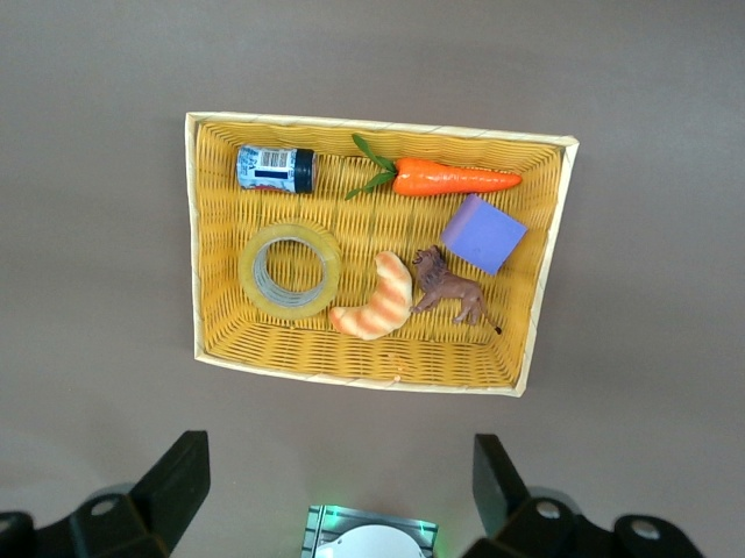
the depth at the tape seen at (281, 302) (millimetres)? 523 millimetres
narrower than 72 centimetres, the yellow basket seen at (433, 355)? yes
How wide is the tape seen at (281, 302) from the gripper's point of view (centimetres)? 11.4 centimetres
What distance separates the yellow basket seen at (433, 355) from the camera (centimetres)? 55.8 centimetres
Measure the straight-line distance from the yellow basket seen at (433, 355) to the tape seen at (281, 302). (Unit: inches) 7.7 inches
